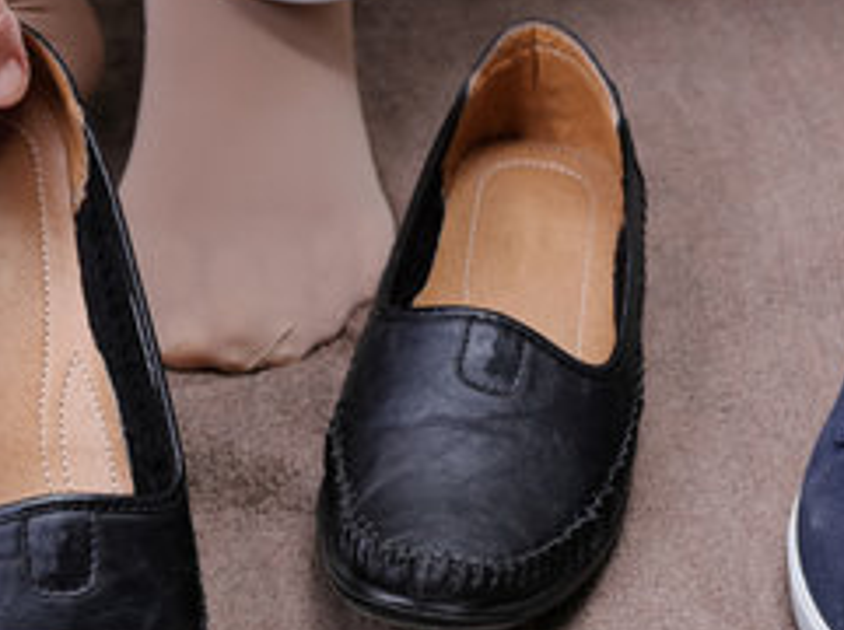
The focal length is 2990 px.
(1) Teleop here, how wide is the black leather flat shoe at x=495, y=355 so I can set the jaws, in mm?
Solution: About 83 millimeters
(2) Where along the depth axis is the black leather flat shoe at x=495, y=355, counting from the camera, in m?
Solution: About 0.904 meters
